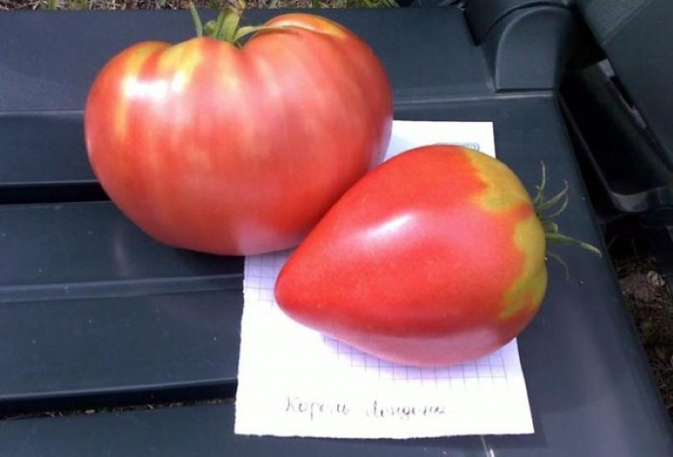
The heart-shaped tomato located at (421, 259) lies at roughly 0.405 m from the camera.
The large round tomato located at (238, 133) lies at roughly 0.402 m from the camera.
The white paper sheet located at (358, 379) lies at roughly 0.444 m from the camera.
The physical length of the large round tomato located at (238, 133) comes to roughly 0.108 m.
